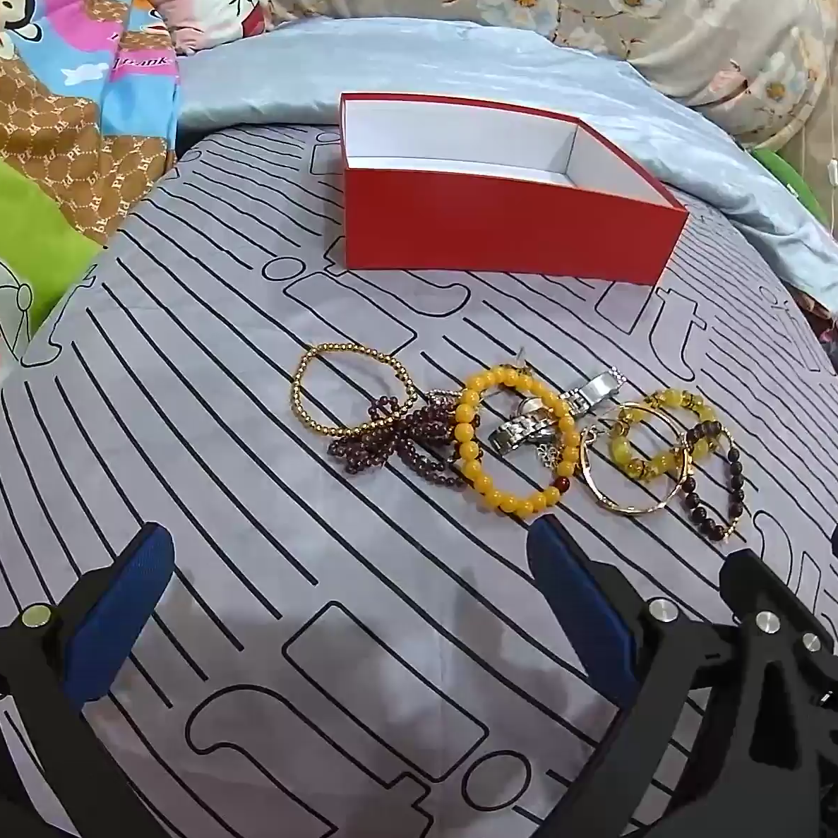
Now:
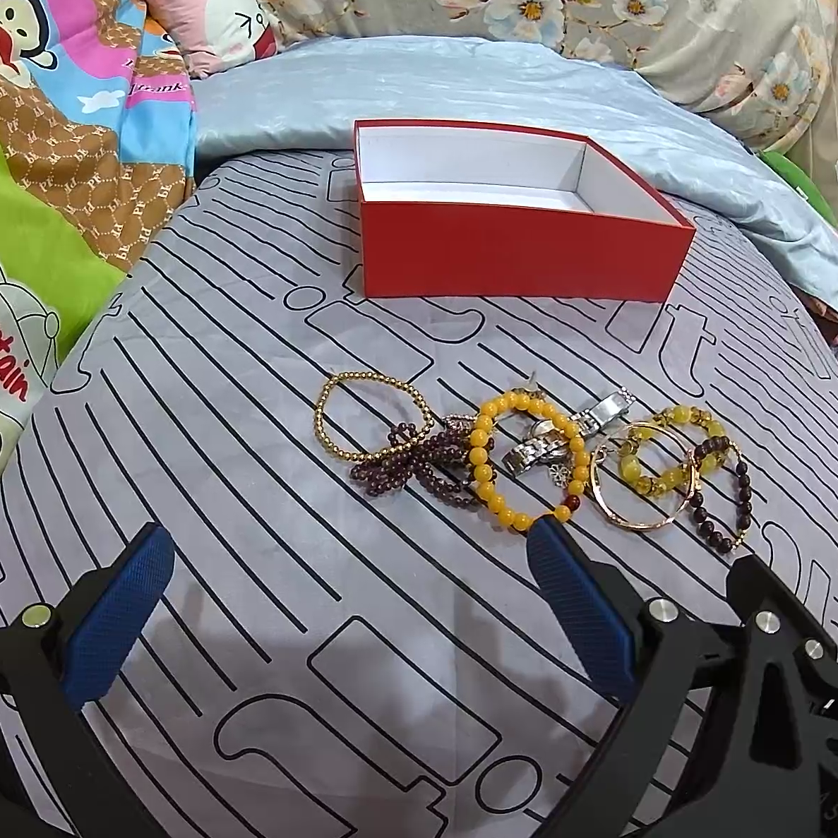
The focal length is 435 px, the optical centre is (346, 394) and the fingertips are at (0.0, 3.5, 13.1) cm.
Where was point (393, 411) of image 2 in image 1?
[374, 385]
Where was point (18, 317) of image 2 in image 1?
out of view
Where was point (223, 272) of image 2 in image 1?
[201, 243]
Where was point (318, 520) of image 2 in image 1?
[294, 500]
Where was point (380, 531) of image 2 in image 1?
[359, 510]
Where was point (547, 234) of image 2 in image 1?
[537, 209]
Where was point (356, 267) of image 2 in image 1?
[338, 239]
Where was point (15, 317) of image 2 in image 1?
out of view
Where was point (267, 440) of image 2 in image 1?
[242, 415]
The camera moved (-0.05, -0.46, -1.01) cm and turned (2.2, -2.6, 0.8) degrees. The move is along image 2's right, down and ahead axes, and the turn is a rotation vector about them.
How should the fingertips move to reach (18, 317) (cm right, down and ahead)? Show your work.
In image 1: out of view, so can't triangulate
Depth ≈ 22.4 cm
Right of the camera ≈ -21.7 cm
Down from the camera ≈ -5.1 cm
From the fingertips = (right, down, depth) - fingertips = (-21.7, -5.1, 22.4) - (0.0, 3.5, 13.1) = (-21.7, -8.6, 9.3) cm
Would closing now pinch that exact spot? no
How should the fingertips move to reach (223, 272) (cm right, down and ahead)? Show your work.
In image 1: (201, 243)
Lens distortion: too large to triangulate
Depth ≈ 29.1 cm
Right of the camera ≈ -8.7 cm
Down from the camera ≈ -8.7 cm
From the fingertips = (right, down, depth) - fingertips = (-8.7, -8.7, 29.1) - (0.0, 3.5, 13.1) = (-8.7, -12.2, 16.0) cm
Would closing now pinch that exact spot? no
